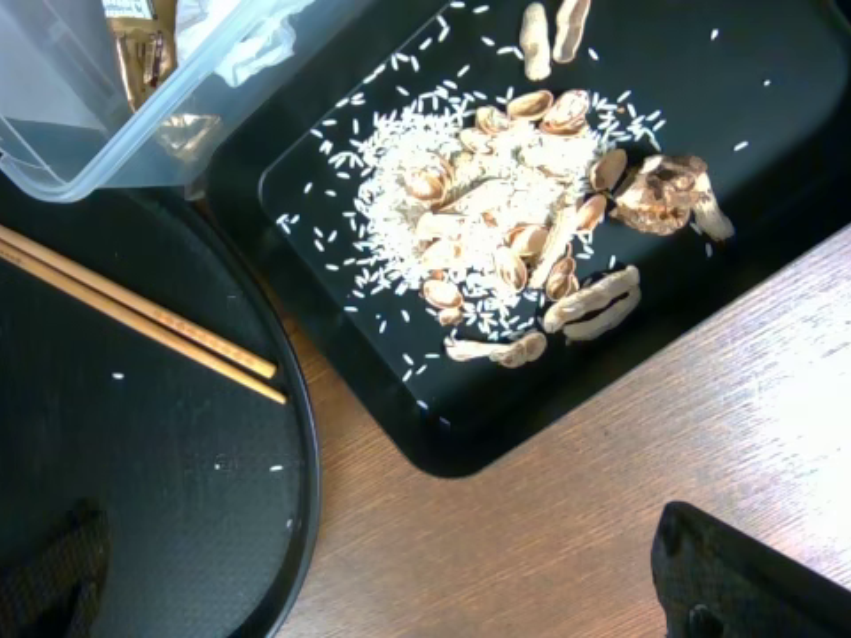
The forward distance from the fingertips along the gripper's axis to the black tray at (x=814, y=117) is 19 centimetres.
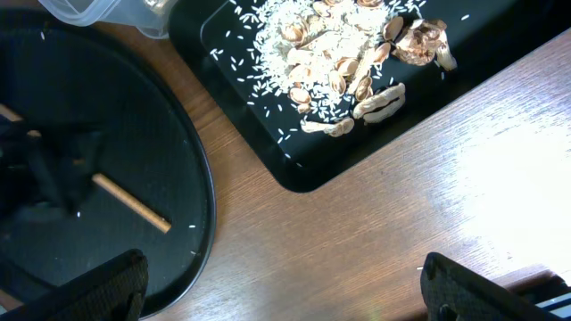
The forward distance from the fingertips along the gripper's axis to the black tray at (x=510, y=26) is 18 centimetres.
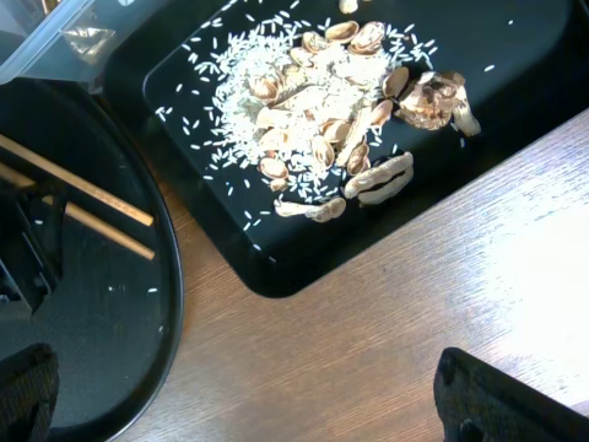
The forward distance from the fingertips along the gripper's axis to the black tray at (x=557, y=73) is 19 centimetres.
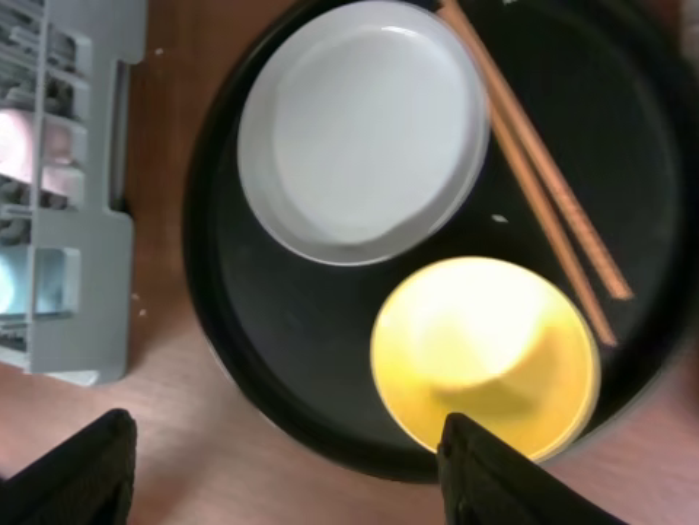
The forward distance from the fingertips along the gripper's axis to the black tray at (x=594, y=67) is 24 centimetres.
